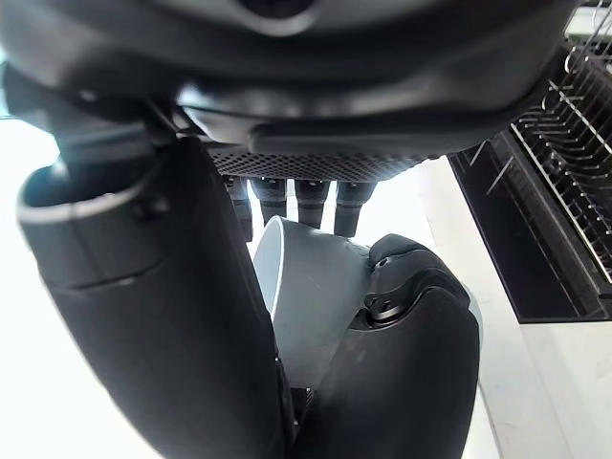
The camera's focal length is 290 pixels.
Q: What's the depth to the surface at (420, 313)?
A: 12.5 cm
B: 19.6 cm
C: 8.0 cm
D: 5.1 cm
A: C
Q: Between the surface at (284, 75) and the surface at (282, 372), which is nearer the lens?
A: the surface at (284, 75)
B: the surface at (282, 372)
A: A
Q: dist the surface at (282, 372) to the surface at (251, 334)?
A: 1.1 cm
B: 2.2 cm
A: B
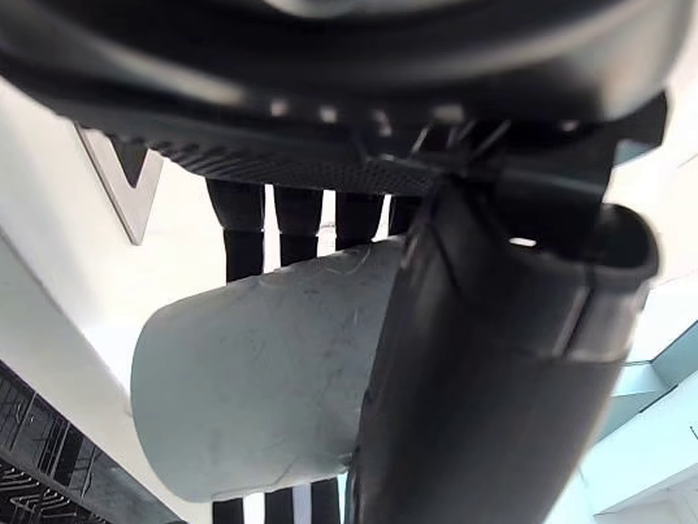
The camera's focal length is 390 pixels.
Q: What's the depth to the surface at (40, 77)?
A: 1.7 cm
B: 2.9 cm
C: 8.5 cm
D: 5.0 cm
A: D
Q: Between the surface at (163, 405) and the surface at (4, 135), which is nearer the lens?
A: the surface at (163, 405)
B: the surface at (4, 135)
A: A
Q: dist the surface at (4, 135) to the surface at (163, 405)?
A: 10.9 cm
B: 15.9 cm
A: A
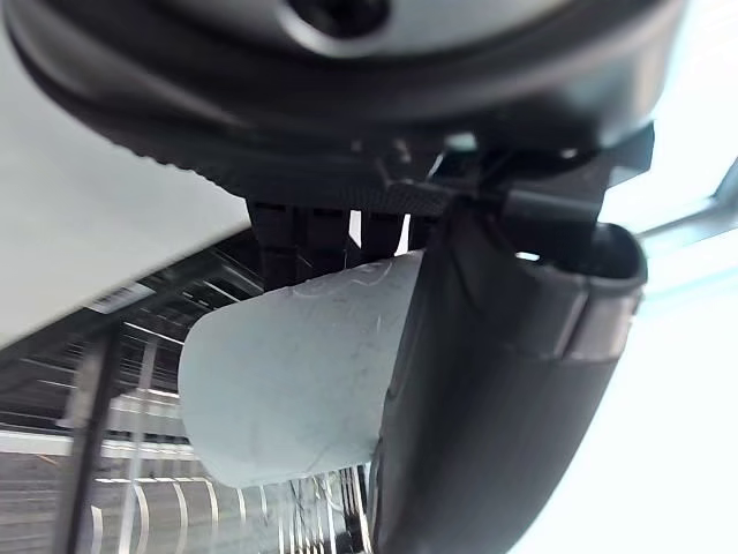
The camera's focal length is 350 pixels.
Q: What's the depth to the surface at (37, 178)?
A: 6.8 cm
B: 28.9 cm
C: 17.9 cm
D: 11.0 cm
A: C
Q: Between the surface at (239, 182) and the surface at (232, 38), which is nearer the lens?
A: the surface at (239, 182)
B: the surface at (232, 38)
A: B
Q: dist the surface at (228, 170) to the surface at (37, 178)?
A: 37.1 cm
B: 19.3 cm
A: B
